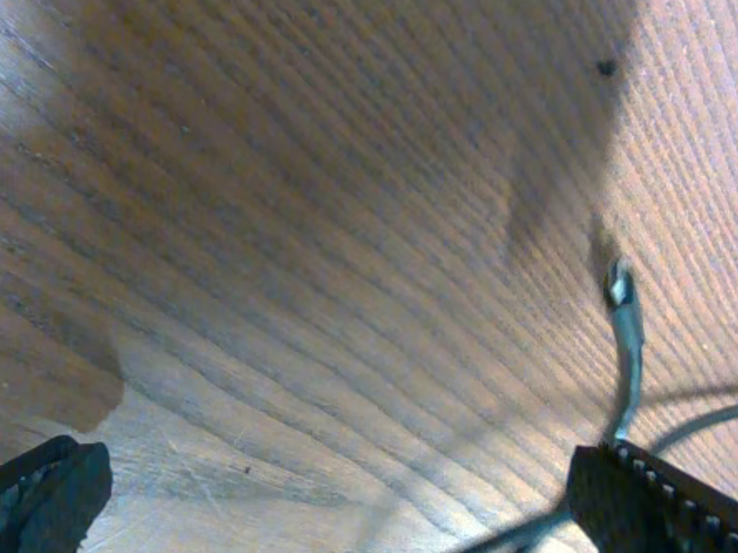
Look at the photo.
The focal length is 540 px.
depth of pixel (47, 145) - 82 millimeters.
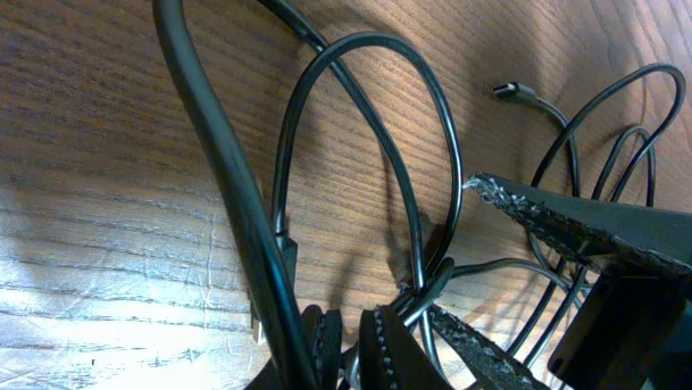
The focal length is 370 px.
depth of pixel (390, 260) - 168 millimeters.
